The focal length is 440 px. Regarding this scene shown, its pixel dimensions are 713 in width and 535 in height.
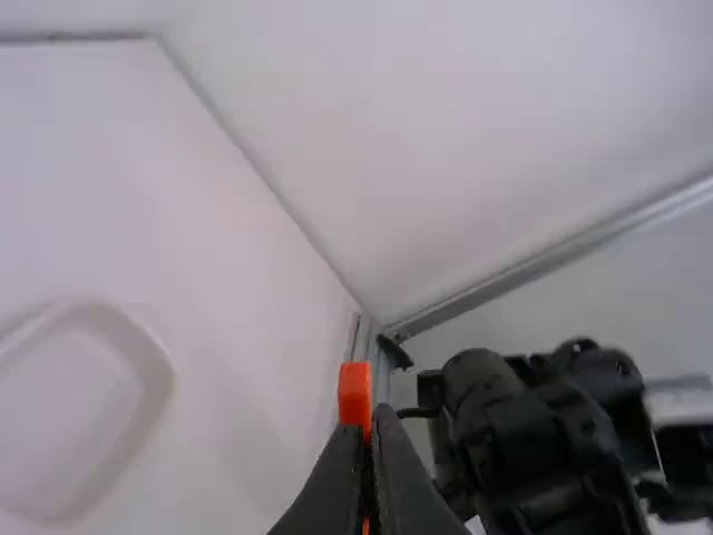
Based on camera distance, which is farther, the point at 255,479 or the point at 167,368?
the point at 255,479

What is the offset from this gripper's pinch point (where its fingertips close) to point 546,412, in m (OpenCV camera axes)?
(0.083, 0.031, 0.105)

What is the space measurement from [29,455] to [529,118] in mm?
867

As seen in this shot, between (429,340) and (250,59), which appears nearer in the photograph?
(250,59)

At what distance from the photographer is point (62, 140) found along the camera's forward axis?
0.514 m

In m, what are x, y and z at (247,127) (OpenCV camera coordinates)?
(-0.241, -0.293, 0.882)

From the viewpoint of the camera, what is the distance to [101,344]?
43.0 cm

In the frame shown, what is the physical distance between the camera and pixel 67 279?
0.438m

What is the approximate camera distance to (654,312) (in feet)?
3.035

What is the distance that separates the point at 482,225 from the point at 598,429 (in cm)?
77.7

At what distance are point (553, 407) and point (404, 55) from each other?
74.1 centimetres

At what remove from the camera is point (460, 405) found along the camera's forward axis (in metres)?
0.258

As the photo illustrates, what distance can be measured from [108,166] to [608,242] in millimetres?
895

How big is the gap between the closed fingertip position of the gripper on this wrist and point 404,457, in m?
0.027

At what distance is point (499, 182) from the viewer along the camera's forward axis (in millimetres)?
886

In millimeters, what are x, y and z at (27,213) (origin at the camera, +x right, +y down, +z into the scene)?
(-341, -59, 434)

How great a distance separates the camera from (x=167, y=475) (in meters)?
0.432

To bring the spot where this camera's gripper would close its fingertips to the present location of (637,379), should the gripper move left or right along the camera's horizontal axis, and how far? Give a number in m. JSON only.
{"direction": "right", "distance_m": 0.175}

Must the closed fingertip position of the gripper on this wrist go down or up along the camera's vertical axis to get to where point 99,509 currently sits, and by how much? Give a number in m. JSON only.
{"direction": "down", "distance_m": 0.149}

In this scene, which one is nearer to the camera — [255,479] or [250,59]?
[255,479]

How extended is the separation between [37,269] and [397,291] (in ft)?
2.400

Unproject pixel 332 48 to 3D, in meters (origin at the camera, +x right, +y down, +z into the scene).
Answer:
(-0.062, -0.409, 0.792)

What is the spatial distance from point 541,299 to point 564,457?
2.714ft

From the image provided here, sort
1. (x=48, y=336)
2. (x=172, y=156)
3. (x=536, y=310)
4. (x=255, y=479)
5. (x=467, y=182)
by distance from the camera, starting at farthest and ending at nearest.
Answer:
(x=536, y=310) > (x=467, y=182) > (x=172, y=156) > (x=255, y=479) > (x=48, y=336)

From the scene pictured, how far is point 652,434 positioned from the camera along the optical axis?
20.8 centimetres

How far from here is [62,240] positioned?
45.3 centimetres

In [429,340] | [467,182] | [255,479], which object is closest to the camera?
[255,479]
